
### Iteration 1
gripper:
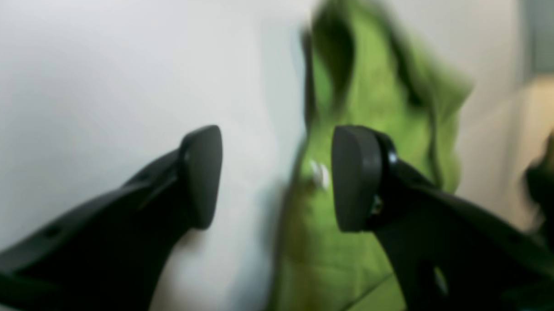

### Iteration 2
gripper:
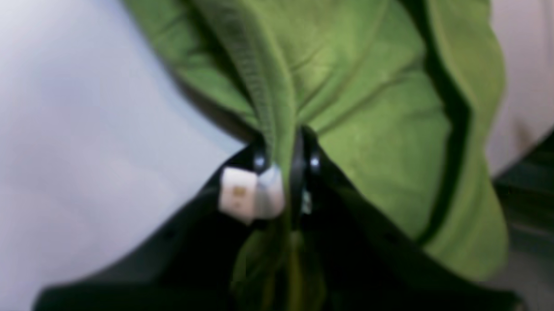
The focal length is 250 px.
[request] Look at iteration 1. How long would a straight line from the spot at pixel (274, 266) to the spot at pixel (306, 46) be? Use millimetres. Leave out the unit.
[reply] 153
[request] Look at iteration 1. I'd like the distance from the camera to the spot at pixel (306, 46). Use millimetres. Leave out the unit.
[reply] 172
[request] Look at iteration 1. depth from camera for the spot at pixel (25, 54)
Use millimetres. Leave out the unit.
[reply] 102
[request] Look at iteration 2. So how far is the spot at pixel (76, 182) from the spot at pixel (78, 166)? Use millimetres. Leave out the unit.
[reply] 5
